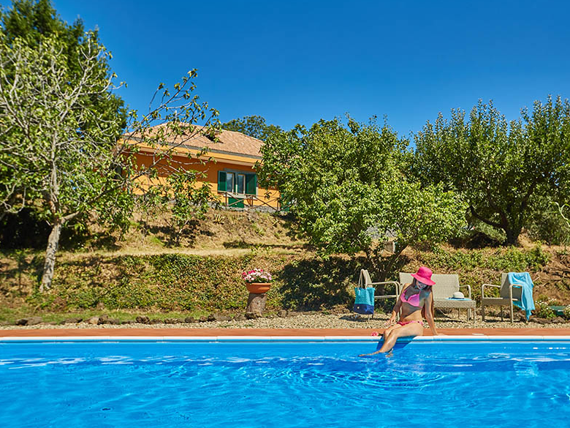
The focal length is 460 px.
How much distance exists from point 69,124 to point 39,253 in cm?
428

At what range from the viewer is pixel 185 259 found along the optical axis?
1421cm

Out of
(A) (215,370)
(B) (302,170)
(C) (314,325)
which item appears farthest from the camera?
(B) (302,170)

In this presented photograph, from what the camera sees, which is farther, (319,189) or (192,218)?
(192,218)

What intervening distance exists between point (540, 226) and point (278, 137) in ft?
48.0

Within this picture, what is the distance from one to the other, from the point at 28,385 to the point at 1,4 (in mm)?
20883

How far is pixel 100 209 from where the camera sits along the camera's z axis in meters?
14.4

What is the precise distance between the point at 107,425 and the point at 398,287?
7706mm

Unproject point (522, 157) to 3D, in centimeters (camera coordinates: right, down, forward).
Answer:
(996, -236, 1879)

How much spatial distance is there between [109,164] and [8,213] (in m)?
5.80

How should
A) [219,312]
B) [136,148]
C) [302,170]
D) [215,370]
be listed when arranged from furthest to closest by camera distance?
1. [302,170]
2. [136,148]
3. [219,312]
4. [215,370]

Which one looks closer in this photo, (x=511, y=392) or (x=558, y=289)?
(x=511, y=392)

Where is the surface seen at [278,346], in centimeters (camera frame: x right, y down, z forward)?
(-10, 233, 818)

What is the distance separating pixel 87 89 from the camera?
1780cm

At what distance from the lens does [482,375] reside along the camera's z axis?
7.19m

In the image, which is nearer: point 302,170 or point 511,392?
point 511,392

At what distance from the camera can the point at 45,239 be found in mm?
18321

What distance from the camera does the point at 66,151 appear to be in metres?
14.2

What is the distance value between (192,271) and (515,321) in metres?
9.00

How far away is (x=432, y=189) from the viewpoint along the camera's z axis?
13441mm

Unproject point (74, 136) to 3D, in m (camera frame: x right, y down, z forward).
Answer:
(-6.41, -2.37, 14.49)

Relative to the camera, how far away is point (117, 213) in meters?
16.2

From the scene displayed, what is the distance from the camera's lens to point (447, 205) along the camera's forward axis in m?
13.3
